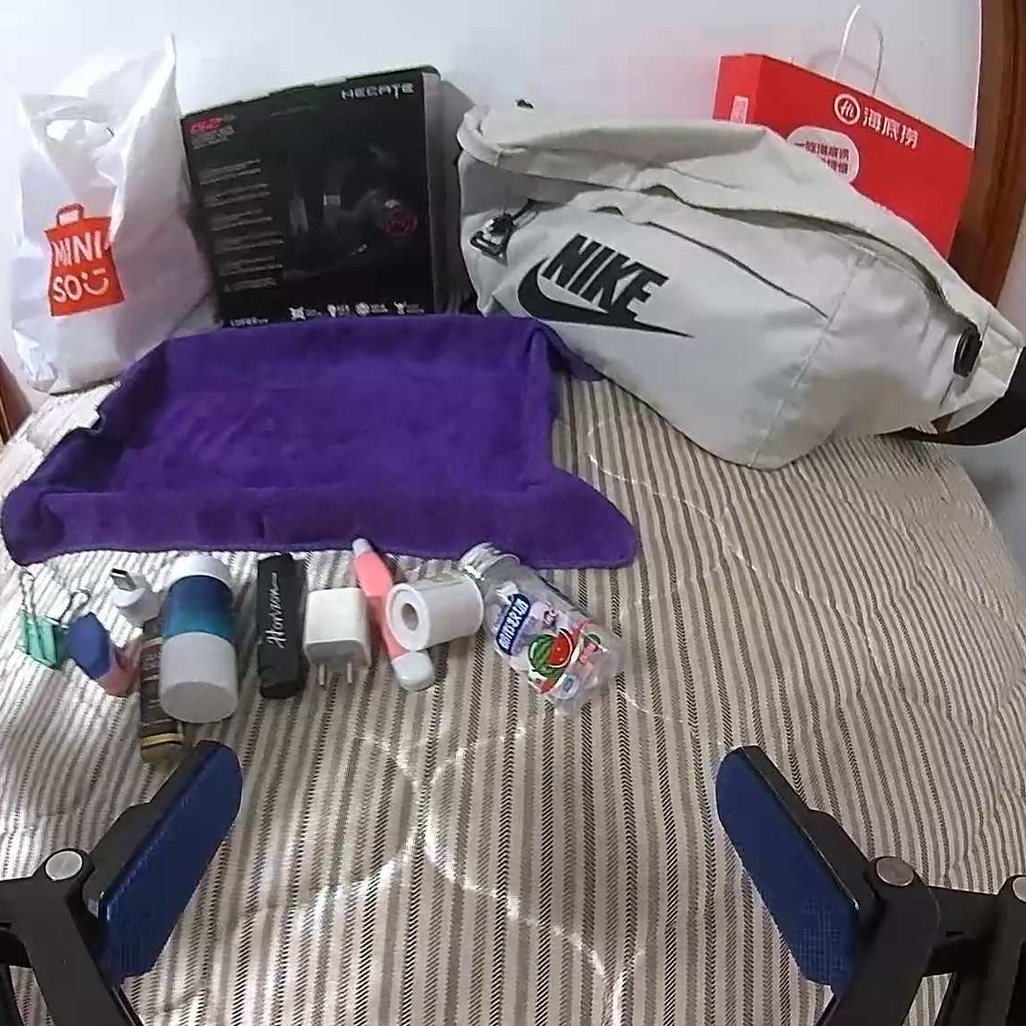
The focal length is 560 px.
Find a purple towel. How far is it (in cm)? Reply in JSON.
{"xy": [405, 434], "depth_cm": 34.6}
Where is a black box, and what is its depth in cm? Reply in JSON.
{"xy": [314, 183], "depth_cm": 35.2}
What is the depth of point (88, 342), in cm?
38.7
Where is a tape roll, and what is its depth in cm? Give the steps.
Pixel: (435, 610)
Opposite edges: (388, 622), (481, 600)
Apparent span = sqrt((481 - 388)^2 + (622 - 600)^2) = 96 px
Real span ≈ 4.2 cm
Distance = focal length * real span / apparent span = 560 * 4.2 / 96 = 24.5 cm
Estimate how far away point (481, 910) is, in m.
0.180
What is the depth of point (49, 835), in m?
0.187
